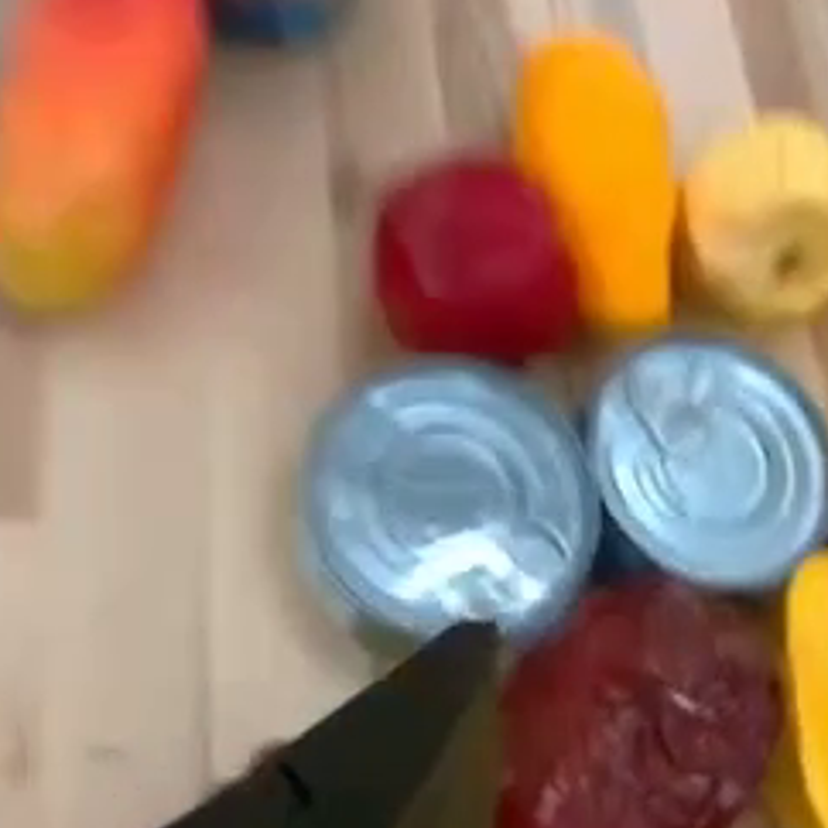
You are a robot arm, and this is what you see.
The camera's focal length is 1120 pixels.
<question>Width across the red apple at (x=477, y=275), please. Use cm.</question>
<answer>About 6.0 centimeters across.</answer>
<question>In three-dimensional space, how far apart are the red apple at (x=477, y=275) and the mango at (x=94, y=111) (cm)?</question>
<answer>The distance is about 11.5 centimeters.</answer>
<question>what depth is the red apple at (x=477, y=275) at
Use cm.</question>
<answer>I'd say 32.9 centimeters.</answer>
